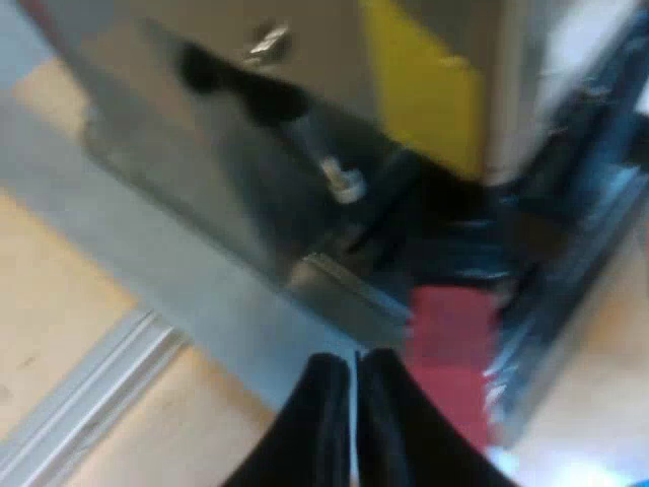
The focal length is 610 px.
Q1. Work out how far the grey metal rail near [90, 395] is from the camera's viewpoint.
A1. Looks like 33.9 centimeters.

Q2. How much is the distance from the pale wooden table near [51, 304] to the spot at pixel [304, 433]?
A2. Around 35.1 centimeters.

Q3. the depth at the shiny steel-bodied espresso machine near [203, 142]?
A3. 24.9 centimeters, roughly.

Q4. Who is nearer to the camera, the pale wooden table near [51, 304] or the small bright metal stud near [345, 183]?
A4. Should be the small bright metal stud.

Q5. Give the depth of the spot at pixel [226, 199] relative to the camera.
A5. Its depth is about 28.5 centimeters.

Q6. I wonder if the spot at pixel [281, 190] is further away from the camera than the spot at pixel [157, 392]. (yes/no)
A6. no

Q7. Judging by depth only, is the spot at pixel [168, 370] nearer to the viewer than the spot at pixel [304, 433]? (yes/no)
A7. no

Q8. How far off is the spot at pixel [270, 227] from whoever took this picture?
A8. Approximately 29.3 centimeters.

